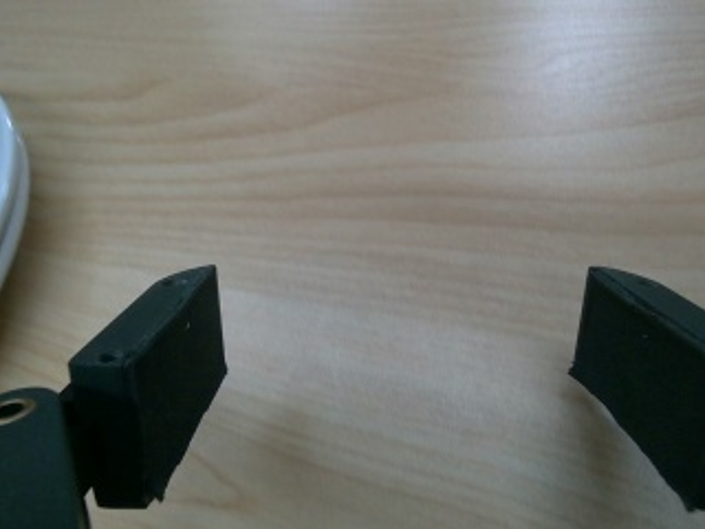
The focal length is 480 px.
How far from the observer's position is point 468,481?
100 mm

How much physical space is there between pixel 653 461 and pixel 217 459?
3.49 inches

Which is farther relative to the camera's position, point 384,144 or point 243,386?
point 384,144

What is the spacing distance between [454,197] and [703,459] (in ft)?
0.29

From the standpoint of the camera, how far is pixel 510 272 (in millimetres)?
123

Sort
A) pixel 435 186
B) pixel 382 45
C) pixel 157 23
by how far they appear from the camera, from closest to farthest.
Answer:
pixel 435 186 → pixel 382 45 → pixel 157 23

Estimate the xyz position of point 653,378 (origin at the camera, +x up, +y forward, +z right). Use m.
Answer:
(-0.018, 0.073, 0.047)

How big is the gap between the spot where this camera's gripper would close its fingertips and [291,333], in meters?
0.03

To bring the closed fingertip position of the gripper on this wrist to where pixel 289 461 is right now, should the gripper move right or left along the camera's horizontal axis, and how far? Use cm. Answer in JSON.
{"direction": "left", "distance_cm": 2.5}

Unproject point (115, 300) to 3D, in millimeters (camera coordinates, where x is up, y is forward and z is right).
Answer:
(-11, 142, -70)

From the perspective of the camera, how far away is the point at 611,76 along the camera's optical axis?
0.15 metres

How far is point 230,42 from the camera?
20.2cm

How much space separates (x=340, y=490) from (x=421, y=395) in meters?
0.03

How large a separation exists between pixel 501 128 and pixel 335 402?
0.319 ft

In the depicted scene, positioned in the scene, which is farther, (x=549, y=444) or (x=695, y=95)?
(x=695, y=95)

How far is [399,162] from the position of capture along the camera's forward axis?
5.89 inches

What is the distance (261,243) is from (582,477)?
0.330ft

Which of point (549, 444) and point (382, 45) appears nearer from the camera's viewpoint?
point (549, 444)

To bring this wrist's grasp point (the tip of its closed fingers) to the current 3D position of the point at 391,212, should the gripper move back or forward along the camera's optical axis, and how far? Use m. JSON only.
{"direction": "forward", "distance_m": 0.028}

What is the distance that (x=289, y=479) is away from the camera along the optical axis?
0.350ft

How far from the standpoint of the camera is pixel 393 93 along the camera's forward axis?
0.547ft

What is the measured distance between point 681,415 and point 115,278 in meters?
0.14

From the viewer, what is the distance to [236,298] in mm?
135

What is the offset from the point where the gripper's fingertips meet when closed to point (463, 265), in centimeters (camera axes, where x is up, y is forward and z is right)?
(0.6, 1.4, 1.9)

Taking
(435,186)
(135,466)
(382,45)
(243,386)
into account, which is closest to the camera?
(135,466)

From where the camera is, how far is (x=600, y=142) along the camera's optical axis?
140 mm

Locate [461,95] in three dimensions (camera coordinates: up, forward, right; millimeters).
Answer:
(57, 160, 37)
